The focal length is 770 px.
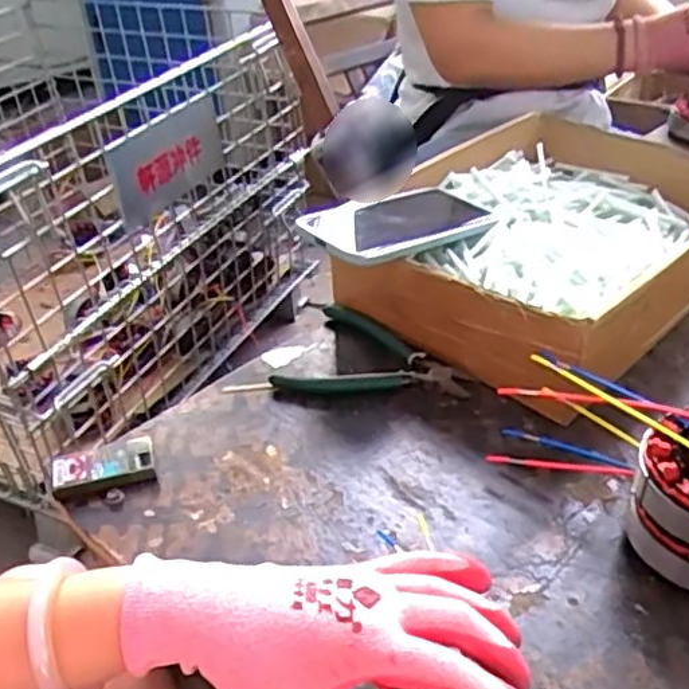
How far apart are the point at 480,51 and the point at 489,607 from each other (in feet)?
2.597

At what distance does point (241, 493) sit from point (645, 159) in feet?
1.640

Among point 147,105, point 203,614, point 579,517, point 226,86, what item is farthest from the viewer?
point 147,105

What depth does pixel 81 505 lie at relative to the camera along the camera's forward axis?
50.4 centimetres

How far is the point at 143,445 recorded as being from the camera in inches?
20.83

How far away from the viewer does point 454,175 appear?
700 mm

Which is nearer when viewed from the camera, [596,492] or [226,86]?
[596,492]

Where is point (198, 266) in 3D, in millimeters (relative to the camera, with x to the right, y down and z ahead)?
(-248, -131, 1307)

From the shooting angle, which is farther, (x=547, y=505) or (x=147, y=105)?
(x=147, y=105)

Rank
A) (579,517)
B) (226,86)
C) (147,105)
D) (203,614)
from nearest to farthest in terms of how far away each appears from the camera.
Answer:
(203,614) → (579,517) → (226,86) → (147,105)

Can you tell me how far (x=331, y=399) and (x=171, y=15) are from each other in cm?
127.2

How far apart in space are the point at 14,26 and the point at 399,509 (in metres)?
1.684

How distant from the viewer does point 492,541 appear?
1.518ft

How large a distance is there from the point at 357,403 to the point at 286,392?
0.057 meters

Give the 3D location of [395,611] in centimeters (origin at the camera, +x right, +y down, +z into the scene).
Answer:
(2.3, 12.0, 33.8)

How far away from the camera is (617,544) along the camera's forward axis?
462 mm

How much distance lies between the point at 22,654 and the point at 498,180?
1.843 feet

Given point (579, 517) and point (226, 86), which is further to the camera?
point (226, 86)

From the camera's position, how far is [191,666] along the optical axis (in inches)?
12.96

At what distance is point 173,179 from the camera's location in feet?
3.851

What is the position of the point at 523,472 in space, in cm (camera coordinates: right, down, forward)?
(11.9, 8.5, 50.6)

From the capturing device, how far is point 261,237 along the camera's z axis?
149.3 centimetres

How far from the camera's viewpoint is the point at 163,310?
130.6cm
